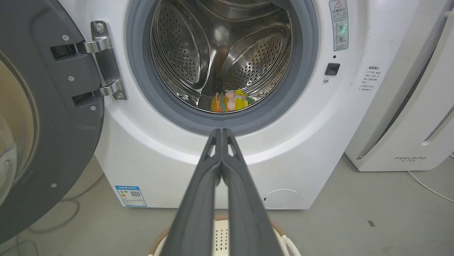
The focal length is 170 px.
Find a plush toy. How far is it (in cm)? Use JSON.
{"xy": [229, 101], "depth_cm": 59.0}
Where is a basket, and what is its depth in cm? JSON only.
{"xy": [221, 221], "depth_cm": 42.9}
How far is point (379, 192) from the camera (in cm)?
66.2
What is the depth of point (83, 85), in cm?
27.2
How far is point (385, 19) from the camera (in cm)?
25.9
